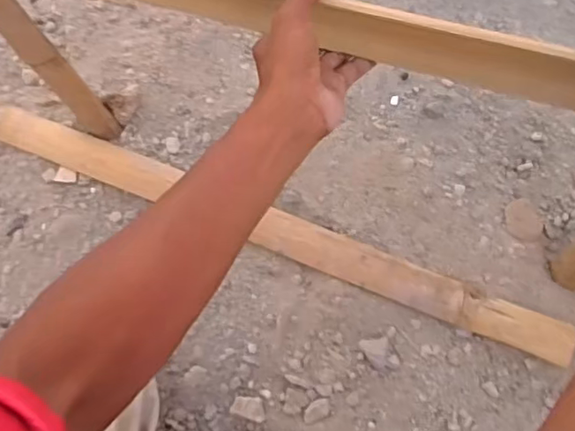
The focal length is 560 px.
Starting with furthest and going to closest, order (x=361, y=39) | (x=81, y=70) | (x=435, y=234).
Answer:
(x=81, y=70)
(x=435, y=234)
(x=361, y=39)

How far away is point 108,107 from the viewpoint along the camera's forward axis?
76.3 centimetres

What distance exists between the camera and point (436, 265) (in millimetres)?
667

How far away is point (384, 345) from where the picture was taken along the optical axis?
0.635m

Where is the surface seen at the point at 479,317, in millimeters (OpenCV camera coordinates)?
(219, 117, 629)

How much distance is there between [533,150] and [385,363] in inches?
13.30

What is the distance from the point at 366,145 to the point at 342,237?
5.41 inches

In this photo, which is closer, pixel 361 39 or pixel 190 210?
pixel 190 210

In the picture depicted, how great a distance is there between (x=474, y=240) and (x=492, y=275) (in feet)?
0.153

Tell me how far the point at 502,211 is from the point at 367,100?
0.228 meters

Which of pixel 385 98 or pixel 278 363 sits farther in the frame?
pixel 385 98

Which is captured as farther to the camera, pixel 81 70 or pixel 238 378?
pixel 81 70

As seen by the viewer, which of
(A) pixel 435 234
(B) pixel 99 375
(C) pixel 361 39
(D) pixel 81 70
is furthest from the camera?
(D) pixel 81 70

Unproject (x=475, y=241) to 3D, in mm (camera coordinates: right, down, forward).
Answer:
(229, 32, 668)

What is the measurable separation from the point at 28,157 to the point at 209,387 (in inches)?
15.03

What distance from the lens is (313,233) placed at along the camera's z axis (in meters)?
0.673

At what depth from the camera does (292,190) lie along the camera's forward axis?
713 millimetres

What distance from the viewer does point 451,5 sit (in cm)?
79.2

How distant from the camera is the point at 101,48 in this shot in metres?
0.826

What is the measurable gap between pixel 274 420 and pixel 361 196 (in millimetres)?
280

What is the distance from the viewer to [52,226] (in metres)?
0.729

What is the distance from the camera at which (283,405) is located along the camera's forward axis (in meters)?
0.641

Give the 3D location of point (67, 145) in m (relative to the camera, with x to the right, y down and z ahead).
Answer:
(-0.281, -0.090, 0.747)
